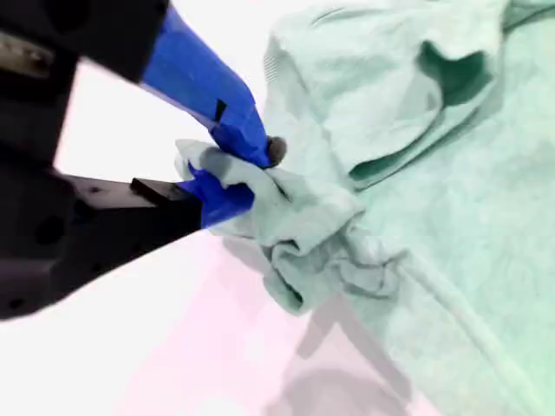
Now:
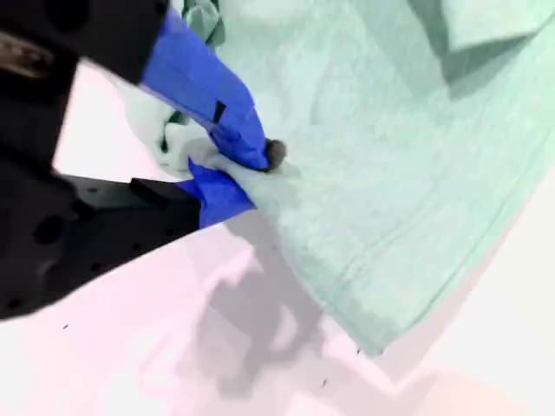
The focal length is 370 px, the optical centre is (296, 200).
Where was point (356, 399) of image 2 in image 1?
out of view
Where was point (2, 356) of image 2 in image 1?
out of view
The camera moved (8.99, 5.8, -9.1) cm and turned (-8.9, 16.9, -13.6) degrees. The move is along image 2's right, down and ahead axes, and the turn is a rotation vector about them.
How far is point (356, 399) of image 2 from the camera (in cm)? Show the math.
Same point in image 1: out of view, so can't triangulate
Depth ≈ 13.6 cm
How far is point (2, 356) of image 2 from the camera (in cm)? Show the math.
Same point in image 1: out of view, so can't triangulate
Depth ≈ 21.0 cm
